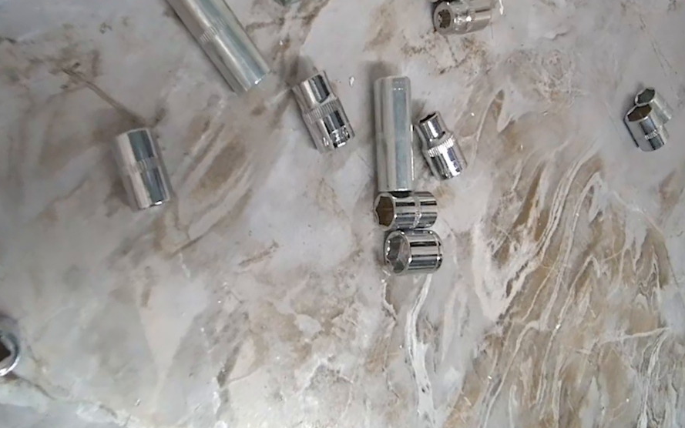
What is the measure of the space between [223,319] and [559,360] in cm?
21.0

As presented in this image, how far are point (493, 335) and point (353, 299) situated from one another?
9.3 cm

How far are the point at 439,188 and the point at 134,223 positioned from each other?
0.146 metres

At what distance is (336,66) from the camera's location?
0.761 ft

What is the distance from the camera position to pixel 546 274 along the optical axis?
0.303 meters

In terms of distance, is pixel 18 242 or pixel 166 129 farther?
pixel 166 129

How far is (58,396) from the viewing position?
171 millimetres

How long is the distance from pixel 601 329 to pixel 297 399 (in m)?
0.215

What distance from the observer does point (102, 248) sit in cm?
18.0

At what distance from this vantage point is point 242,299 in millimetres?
206

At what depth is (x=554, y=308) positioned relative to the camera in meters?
0.307

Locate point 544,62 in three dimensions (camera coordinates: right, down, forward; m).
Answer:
(0.115, -0.080, 0.304)

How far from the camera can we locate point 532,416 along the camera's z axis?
29.5cm

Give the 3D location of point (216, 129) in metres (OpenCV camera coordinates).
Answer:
(-0.049, -0.030, 0.203)

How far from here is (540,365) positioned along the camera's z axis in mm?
300

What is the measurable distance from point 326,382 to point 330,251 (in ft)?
0.176

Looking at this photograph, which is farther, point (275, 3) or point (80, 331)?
point (275, 3)

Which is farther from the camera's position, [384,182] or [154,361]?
[384,182]

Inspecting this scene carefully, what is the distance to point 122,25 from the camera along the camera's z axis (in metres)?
0.186

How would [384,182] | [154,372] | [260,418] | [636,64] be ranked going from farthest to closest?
[636,64]
[384,182]
[260,418]
[154,372]

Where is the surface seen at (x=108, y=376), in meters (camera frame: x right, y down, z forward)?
(-0.083, 0.054, 0.179)

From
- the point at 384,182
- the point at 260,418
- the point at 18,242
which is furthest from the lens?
the point at 384,182

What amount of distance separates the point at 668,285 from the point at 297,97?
0.311 meters
